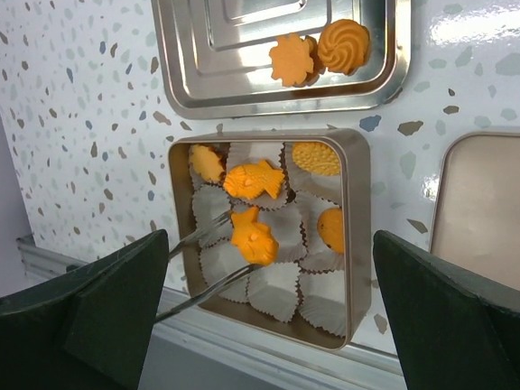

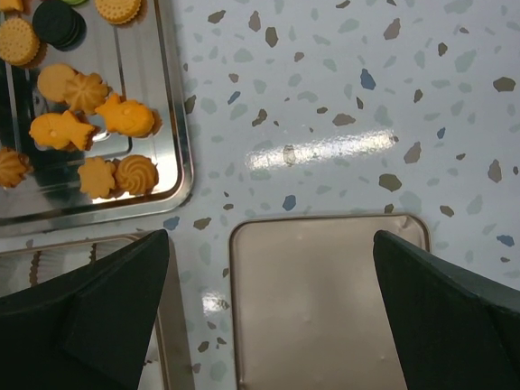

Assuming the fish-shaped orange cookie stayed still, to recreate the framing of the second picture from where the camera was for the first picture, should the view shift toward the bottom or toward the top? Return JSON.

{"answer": "toward the bottom"}

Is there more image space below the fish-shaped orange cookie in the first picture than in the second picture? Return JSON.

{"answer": "no"}

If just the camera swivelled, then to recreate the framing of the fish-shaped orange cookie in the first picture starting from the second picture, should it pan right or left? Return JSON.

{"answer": "left"}

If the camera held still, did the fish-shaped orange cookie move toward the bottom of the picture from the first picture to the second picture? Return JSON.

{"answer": "no"}

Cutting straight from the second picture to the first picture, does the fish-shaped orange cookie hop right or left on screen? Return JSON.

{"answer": "right"}

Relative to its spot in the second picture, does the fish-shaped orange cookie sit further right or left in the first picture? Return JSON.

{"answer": "right"}

